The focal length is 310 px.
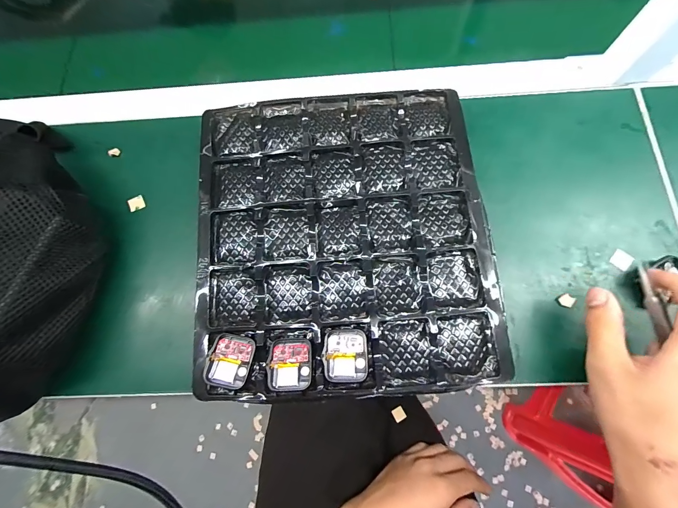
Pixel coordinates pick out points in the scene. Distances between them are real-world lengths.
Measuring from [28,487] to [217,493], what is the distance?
55.7 centimetres

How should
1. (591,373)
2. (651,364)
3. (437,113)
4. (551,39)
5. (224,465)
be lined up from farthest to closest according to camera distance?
(224,465) → (551,39) → (437,113) → (591,373) → (651,364)

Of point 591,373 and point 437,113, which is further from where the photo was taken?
point 437,113

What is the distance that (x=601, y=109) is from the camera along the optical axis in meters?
0.332

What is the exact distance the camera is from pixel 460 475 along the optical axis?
33.6 cm

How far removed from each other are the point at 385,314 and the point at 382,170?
0.455 feet

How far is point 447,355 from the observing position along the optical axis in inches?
10.40

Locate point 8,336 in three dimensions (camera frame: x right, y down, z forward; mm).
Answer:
(-257, 64, 242)

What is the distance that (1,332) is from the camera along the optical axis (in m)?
0.238

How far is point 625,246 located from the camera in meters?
0.295

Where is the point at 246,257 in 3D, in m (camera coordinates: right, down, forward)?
(-0.087, 0.004, 0.293)

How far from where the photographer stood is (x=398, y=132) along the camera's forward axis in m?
0.315

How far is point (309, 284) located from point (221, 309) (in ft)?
0.272

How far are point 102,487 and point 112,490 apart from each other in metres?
0.028

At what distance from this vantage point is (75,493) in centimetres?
88.1

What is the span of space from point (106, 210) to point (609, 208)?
496mm

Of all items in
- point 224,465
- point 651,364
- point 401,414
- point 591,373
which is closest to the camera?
point 651,364

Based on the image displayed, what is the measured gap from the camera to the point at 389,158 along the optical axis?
1.010 ft

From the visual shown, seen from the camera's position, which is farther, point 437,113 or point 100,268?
point 437,113

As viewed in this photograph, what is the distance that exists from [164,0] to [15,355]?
1.156 metres

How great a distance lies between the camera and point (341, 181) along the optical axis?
1.005ft

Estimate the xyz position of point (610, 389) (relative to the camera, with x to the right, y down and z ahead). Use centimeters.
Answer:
(19.3, 9.6, 22.2)
